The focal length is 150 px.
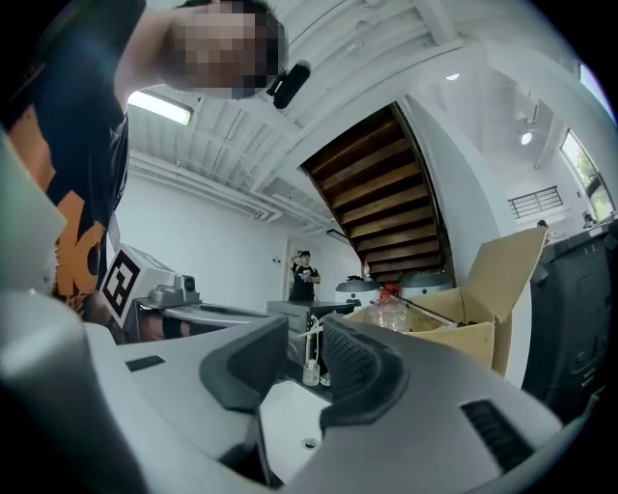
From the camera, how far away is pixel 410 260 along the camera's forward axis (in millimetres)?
2076

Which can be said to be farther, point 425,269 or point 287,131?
point 425,269

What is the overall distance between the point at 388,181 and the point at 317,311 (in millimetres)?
1557

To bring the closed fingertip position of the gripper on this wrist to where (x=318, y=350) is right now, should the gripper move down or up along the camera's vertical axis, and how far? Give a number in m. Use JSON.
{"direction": "down", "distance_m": 0.601}

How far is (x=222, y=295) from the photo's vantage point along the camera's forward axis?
2057 millimetres

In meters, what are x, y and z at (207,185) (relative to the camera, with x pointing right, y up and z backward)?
(-1.525, 0.889, -1.837)

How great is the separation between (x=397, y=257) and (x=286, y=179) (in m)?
2.007

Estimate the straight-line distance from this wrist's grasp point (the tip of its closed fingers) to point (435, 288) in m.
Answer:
1.467

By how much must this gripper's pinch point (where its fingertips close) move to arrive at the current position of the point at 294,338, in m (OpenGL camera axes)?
(-0.084, -0.557, -0.747)

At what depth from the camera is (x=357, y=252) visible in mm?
2337

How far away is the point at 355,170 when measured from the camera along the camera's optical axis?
5.144ft

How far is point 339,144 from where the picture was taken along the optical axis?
4.945 feet

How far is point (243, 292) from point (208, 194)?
69.22 inches

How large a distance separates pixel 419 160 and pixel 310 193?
4.889 feet

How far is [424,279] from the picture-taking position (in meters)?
1.100

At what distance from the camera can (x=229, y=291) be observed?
2141 mm

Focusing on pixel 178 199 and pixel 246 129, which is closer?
pixel 246 129

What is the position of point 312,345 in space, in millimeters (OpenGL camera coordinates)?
(21, -619, -787)

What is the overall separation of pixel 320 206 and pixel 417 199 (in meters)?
1.795

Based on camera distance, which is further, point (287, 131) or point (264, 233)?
point (264, 233)

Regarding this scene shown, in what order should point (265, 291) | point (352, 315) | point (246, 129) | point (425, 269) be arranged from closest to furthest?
1. point (352, 315)
2. point (246, 129)
3. point (425, 269)
4. point (265, 291)

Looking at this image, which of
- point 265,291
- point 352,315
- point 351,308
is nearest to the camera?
point 352,315

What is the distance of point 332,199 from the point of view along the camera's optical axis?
203.9cm

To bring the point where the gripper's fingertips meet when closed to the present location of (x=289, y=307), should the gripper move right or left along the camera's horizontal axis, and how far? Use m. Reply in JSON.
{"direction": "left", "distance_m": 0.133}

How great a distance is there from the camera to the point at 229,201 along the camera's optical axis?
231.6 cm

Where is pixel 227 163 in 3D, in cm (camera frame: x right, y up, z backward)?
(-119.7, 119.8, -181.5)

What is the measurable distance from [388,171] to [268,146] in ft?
4.891
